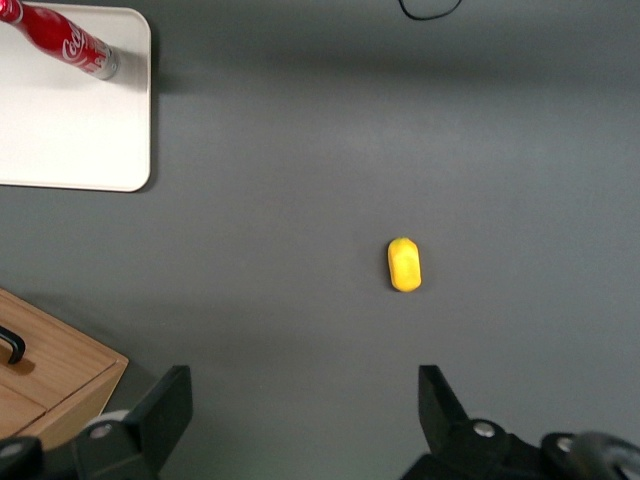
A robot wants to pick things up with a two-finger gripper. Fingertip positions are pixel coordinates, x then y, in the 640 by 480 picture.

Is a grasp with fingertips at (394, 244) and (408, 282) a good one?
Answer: No

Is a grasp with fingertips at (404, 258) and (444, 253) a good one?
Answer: No

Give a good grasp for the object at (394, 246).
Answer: [[381, 266], [422, 260]]

